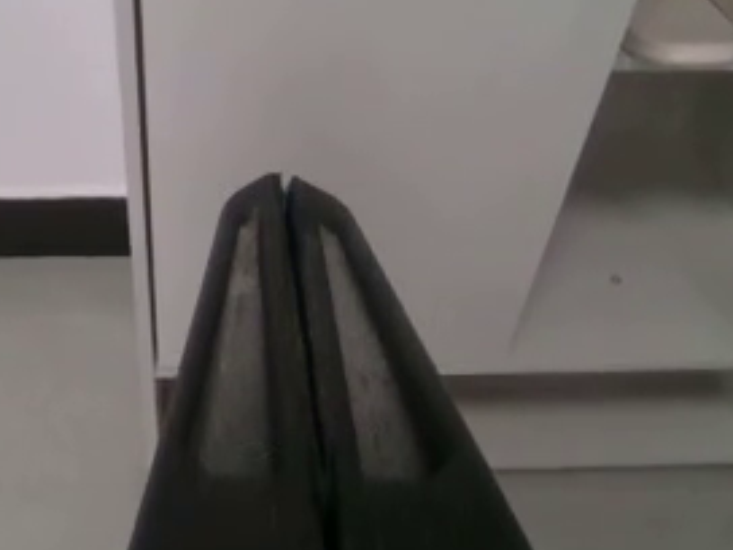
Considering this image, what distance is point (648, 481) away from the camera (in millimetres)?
761

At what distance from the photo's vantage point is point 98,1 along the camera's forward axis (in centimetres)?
64.3

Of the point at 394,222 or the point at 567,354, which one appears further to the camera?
the point at 567,354

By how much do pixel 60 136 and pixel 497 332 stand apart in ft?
1.294

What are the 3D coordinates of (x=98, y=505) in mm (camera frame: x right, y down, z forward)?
(-206, 176, 652)

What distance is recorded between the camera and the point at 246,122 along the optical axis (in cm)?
44.2

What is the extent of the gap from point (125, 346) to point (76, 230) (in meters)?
0.122

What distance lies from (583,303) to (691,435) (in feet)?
0.609

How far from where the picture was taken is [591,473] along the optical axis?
0.757 m

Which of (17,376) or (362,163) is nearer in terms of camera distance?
(362,163)

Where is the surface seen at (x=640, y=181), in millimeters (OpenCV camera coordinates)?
(216, -77, 765)

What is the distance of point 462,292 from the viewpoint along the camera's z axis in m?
0.563

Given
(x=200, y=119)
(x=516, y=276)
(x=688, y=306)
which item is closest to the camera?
(x=200, y=119)

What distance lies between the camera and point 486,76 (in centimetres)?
45.2

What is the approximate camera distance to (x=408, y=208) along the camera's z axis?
50.6 cm

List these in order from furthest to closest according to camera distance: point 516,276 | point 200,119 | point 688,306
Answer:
point 688,306, point 516,276, point 200,119

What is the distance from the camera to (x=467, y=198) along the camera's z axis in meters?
0.508

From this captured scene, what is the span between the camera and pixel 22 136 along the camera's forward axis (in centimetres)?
70.9

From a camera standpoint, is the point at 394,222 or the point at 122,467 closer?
the point at 394,222

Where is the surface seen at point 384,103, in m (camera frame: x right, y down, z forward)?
(0.006, -0.087, 0.452)

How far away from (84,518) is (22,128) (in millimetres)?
325

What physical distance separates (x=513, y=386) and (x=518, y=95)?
0.358 m

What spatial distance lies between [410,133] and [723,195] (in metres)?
0.398
